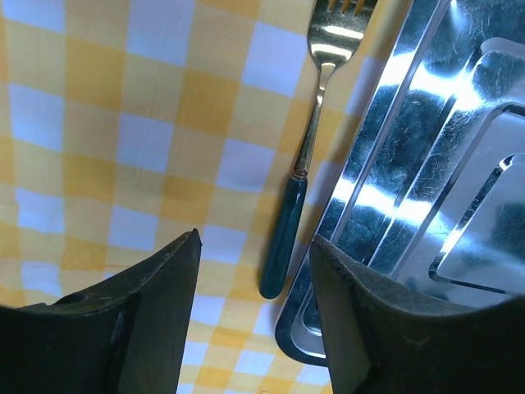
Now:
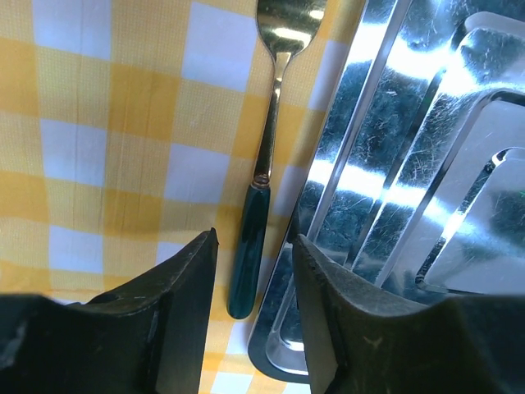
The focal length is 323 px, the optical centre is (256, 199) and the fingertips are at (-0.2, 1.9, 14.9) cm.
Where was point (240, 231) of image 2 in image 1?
[277, 218]
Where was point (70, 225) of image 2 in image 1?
[131, 206]
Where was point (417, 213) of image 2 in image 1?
[433, 210]
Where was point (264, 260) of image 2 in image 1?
[296, 246]
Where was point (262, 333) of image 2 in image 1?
[290, 315]
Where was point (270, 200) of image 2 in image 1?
[306, 191]
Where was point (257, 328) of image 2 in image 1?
[285, 309]
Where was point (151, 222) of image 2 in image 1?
[201, 206]
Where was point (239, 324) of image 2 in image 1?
[268, 305]
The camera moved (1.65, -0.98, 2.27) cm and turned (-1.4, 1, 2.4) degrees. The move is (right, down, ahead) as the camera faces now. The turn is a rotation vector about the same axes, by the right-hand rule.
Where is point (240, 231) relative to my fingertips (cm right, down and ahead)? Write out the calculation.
Match in image 1: (277, 218)
Lens distortion: small
With the camera's turn undone = (277, 218) rotated by (1.4, -1, -2.4) degrees = (272, 209)
Shift in x = 272 − 240 = 32 px
Pixels from centre = 272 − 256 = 16 px
Depth = (focal length × move right − pixels from centre × move ahead) / shift = (323 × 1.65 − 16 × 2.27) / 32 = (532.95 − 36.32) / 32 = 496.63 / 32 = 15.5 cm
Right of the camera = (x − centre x) × depth / focal length = (240 − 256) × 15.5 / 323 = -0.8 cm
Down from the camera = (y − centre y) × depth / focal length = (231 − 199) × 15.5 / 323 = 1.5 cm
From the fingertips = (right, down, depth) − fingertips = (-0.8, 1.5, 15.5) − (-0.2, 1.9, 14.9) = (-0.6, -0.4, 0.6) cm
Between the fingers? maybe
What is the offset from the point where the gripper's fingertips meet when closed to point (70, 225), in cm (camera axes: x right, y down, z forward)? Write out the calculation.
Match in image 1: (131, 206)
Lens distortion: small
With the camera's turn undone = (131, 206) rotated by (1.4, -1, -2.4) degrees = (125, 204)
Shift in x = 125 − 70 = 55 px
Pixels from centre = 125 − 256 = -131 px
Depth = (focal length × move right − pixels from centre × move ahead) / shift = (323 × 1.65 − (-131) × 2.27) / 55 = (532.95 − (-297.37)) / 55 = 830.32 / 55 = 15.1 cm
Right of the camera = (x − centre x) × depth / focal length = (70 − 256) × 15.1 / 323 = -8.7 cm
Down from the camera = (y − centre y) × depth / focal length = (225 − 199) × 15.1 / 323 = 1.2 cm
From the fingertips = (right, down, depth) − fingertips = (-8.7, 1.2, 15.1) − (-0.2, 1.9, 14.9) = (-8.5, -0.7, 0.2) cm
Between the fingers? no
